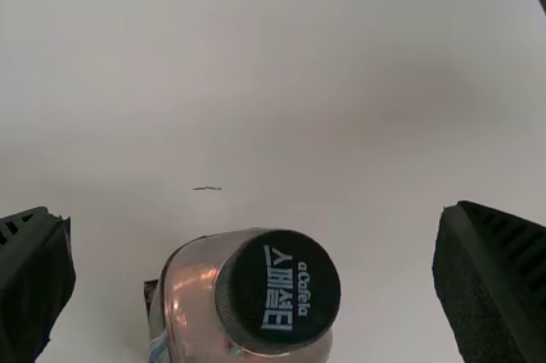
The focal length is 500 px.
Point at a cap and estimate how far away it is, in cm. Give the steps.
Location: (278, 295)
Endpoints: (222, 320), (333, 264)
Span in the image = √((333 − 222)² + (320 − 264)²) = 124 px
True span ≈ 3.9 cm
Distance = focal length × true span / span in the image = 500 × 3.9 / 124 = 15.7 cm
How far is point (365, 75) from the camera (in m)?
0.422
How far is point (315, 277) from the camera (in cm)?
15.6
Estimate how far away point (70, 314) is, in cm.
28.5
